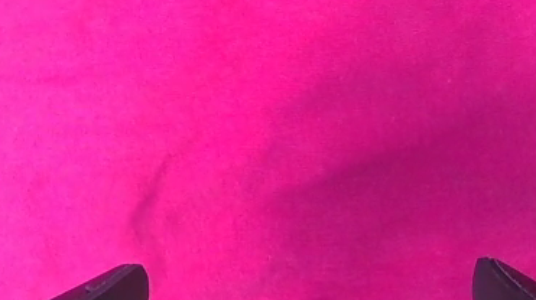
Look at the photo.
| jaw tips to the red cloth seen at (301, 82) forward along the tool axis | 0.062 m |
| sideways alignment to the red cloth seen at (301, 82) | left 0.003 m |
